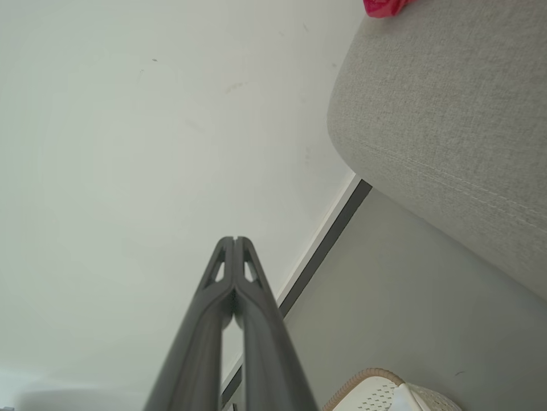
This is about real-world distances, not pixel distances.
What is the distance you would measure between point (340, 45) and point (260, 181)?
0.332 m

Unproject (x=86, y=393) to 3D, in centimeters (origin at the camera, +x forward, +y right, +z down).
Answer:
(81.5, -63.6, 64.3)

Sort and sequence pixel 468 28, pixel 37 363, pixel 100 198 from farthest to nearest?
1. pixel 37 363
2. pixel 100 198
3. pixel 468 28

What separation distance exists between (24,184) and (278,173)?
0.581m

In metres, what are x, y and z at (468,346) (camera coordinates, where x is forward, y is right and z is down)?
(0.452, 0.311, 0.224)

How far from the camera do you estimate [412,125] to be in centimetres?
25.7

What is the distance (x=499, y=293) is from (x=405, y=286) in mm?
166

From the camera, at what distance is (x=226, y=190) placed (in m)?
0.676

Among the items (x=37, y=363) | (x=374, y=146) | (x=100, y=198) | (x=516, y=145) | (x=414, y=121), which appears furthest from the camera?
(x=37, y=363)

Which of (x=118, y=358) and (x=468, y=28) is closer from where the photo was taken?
(x=468, y=28)

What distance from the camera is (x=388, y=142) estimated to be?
290 millimetres

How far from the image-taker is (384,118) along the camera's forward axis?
29.5cm

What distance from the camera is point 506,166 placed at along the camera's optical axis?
181mm

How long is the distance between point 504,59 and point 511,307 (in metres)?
0.399

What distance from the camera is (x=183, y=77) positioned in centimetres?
56.5

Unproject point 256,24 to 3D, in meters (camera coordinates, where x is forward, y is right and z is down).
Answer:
(0.566, -0.036, -0.355)

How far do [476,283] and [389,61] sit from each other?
395 mm

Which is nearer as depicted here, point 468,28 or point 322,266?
point 468,28

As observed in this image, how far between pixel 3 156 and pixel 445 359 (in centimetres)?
93.9

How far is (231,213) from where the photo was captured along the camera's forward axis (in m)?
0.702

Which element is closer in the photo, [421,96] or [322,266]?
[421,96]

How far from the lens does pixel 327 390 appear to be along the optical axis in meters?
0.654

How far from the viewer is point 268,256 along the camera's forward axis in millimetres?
776
